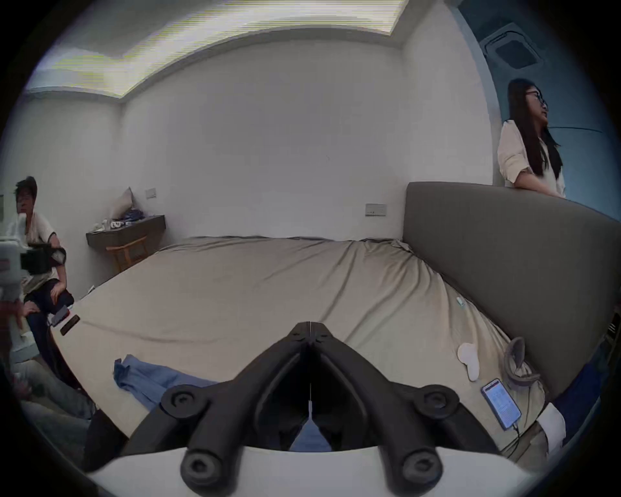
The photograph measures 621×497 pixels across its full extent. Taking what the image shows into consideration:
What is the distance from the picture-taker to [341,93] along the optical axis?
107.9cm

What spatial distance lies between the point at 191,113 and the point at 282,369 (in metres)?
1.983

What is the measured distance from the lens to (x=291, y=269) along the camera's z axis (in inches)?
37.60

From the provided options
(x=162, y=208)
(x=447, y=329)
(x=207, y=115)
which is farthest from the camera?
(x=162, y=208)

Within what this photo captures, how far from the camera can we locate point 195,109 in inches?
44.38

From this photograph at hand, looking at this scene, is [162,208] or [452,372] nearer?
[452,372]

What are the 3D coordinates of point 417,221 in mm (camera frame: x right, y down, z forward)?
(744, -194, 1136)

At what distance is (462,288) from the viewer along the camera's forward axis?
2.136 ft

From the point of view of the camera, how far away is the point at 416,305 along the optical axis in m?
0.625

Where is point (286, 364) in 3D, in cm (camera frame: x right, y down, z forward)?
(-1.1, 5.1, 7.1)

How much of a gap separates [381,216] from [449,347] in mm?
1148

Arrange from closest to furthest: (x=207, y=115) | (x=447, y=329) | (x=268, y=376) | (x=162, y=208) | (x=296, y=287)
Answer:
1. (x=268, y=376)
2. (x=447, y=329)
3. (x=296, y=287)
4. (x=207, y=115)
5. (x=162, y=208)

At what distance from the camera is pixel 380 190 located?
52.16 inches

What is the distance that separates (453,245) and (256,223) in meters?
1.385

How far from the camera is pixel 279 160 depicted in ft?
4.240

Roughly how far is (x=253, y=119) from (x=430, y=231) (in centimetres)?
151.4

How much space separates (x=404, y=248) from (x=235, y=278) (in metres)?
1.138

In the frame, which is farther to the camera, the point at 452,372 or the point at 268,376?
the point at 452,372

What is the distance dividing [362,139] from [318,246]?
87.9 centimetres

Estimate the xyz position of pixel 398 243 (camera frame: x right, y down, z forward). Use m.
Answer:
(0.683, -0.045, 1.329)

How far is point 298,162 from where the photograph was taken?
4.240ft

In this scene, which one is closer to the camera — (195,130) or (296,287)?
(296,287)

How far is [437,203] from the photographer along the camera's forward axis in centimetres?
87.8
